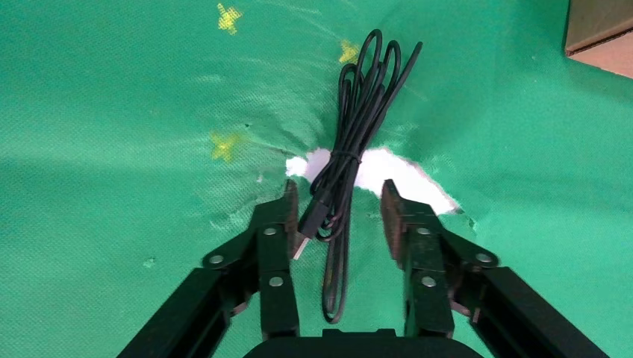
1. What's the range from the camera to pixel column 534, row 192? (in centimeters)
21.6 cm
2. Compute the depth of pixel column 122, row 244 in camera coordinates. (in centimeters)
16.7 cm
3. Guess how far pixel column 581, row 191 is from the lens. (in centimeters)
22.4 cm
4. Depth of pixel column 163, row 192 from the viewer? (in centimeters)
17.1 cm
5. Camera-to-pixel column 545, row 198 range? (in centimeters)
21.7 cm
